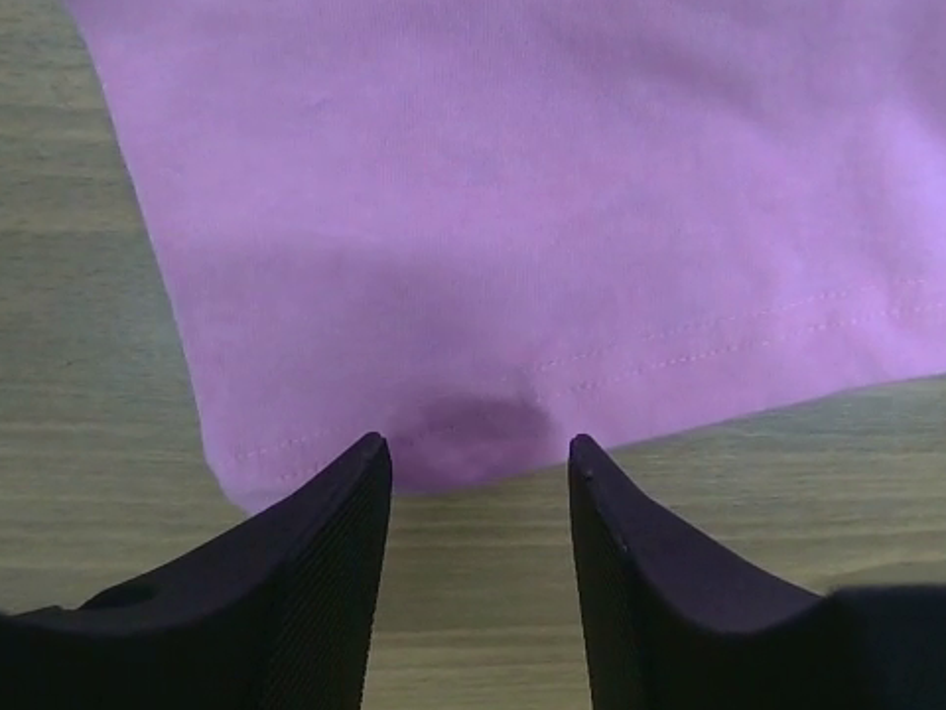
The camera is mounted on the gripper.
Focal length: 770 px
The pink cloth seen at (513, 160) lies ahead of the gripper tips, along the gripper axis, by 0.042 m.
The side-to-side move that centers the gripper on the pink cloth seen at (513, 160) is 0.007 m right.
